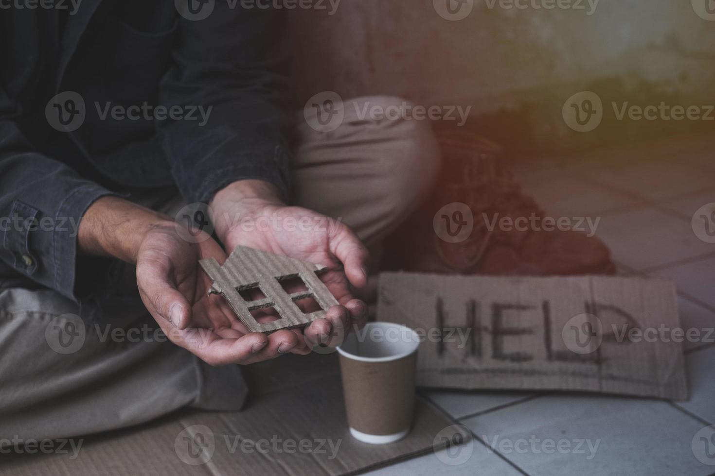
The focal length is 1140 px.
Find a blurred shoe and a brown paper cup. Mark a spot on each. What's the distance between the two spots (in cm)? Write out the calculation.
Blurred shoe: pixel (486, 205), depth ≈ 136.8 cm
Brown paper cup: pixel (379, 381), depth ≈ 108.0 cm
Difference in the image plane ≈ 22.1 cm
Depth difference = 136.8 − 108.0 = 28.8 cm
Straight-line distance = √(difference in the image plane² + depth difference²) = √(22.1² + 28.8²) = 36.3 cm
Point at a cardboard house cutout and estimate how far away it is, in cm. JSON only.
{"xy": [269, 287], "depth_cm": 100.8}
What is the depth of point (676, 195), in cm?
172.7
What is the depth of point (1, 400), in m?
1.056
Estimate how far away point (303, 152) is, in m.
1.248
